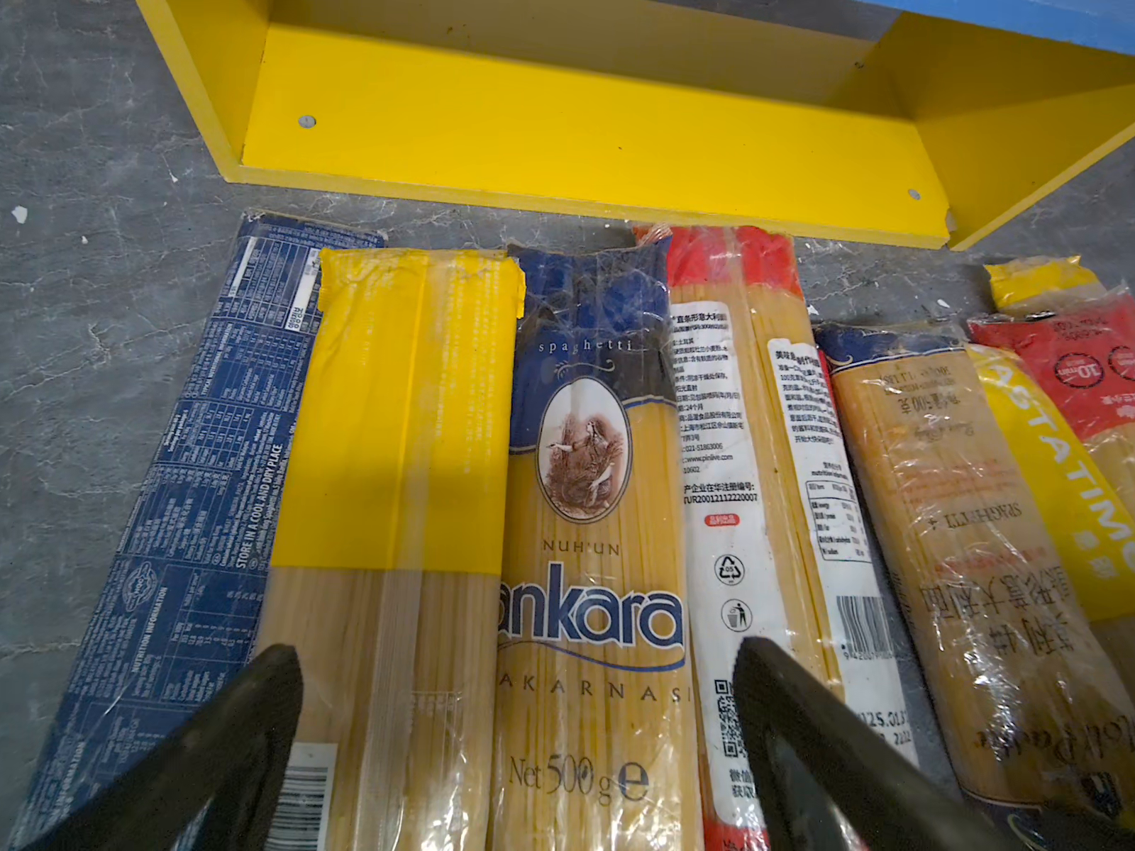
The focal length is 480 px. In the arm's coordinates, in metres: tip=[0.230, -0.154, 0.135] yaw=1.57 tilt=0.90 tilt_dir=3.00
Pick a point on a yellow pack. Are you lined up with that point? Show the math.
Yellow pack: pixel (1077, 494)
Going straight down, the gripper lands at: (477, 661)
Gap right in the image ≈ 0.325 m
Gap up in the image ≈ 0.070 m
Image right, in the arm's axes = (cos(yaw), sin(yaw)) = (cos(1.57), sin(1.57)) = (0.001, 1.000)
Image up, in the arm's axes = (-sin(yaw), cos(yaw)) = (-1.000, 0.001)
Move = gap right × image right + gap up × image up = 0.325 × (0.001, 1.000) + 0.070 × (-1.000, 0.001) = (-0.070, 0.325) m
New position = tip + move = (0.230, -0.154) + (-0.070, 0.325) = (0.160, 0.171) m
Length of the move = √((-0.070)² + 0.325²) = 0.332 m
Lined up (within 0.02 m)? 0.332 ≥ 0.02, so no
